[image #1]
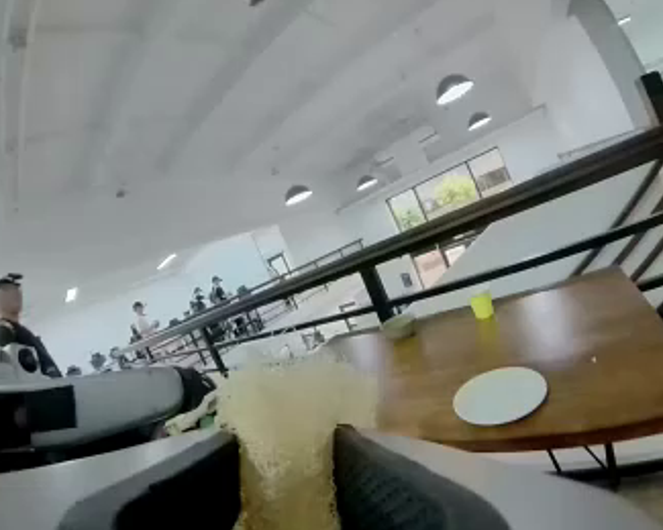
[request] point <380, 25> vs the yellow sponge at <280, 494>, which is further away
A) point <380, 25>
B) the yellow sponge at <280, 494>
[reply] A
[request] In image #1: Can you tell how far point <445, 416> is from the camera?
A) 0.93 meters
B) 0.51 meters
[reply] B
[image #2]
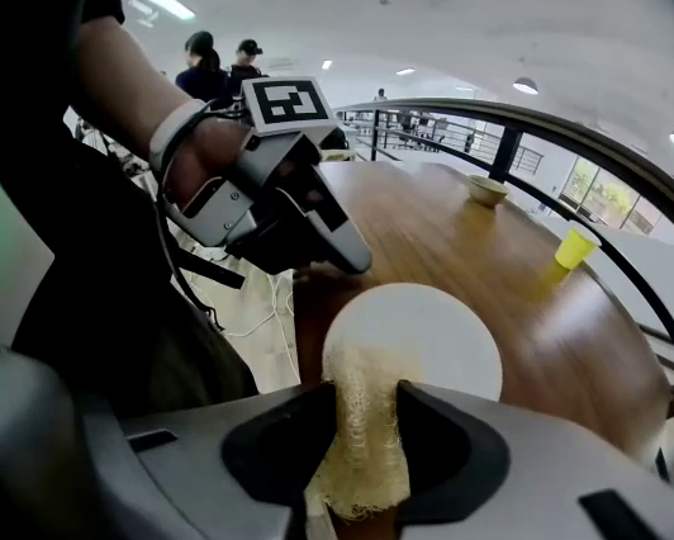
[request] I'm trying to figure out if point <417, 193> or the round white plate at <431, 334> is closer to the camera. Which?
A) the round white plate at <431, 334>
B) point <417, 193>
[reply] A
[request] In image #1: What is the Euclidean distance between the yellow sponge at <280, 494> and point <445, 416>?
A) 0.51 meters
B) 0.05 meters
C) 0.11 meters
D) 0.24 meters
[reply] A
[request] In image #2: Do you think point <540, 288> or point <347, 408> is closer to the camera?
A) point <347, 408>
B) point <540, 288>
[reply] A
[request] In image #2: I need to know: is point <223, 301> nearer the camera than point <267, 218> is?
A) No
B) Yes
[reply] A
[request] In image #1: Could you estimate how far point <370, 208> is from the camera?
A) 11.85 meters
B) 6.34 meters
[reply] B
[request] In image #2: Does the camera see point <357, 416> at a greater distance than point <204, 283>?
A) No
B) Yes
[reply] A
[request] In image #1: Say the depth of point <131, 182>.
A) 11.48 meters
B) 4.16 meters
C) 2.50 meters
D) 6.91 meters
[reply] B
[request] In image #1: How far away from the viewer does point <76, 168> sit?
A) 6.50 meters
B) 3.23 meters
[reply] B
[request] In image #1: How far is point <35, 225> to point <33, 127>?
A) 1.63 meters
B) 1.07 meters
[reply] A
